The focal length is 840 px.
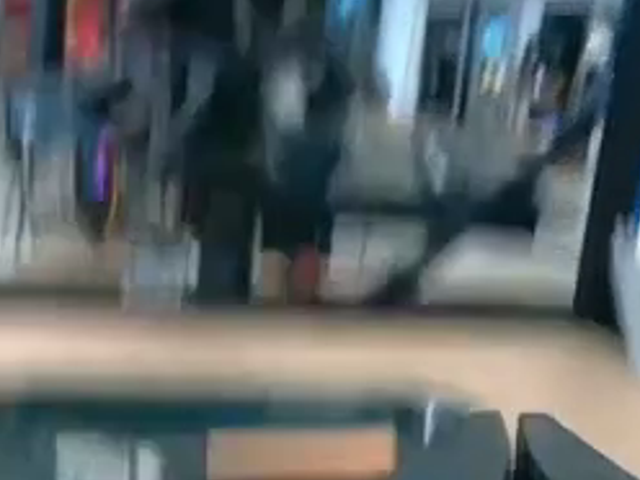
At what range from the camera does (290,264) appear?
816 mm

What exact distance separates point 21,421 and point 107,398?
0.191 ft

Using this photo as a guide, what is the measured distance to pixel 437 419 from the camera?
58.1 cm

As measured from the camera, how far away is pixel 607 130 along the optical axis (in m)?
0.823

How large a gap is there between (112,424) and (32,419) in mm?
47

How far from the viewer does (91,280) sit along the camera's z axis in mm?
777

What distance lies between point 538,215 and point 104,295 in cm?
43.6

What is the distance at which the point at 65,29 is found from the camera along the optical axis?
125.0cm

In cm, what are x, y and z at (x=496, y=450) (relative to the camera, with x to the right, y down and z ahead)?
(1.9, 2.3, 8.7)

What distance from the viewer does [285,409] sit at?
0.581m

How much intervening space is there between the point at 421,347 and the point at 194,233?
226 millimetres

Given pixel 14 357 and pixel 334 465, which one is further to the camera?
pixel 14 357

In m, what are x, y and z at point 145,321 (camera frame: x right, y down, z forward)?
(-0.143, 0.069, 0.724)

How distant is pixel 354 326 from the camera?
0.756m

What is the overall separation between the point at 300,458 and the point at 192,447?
2.67 inches

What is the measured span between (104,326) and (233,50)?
262 millimetres

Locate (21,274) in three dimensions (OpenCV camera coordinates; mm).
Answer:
(-256, 32, 769)

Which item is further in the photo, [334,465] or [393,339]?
[393,339]

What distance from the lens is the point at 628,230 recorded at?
2.727 feet

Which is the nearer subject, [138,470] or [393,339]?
[138,470]

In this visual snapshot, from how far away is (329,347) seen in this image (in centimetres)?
70.2
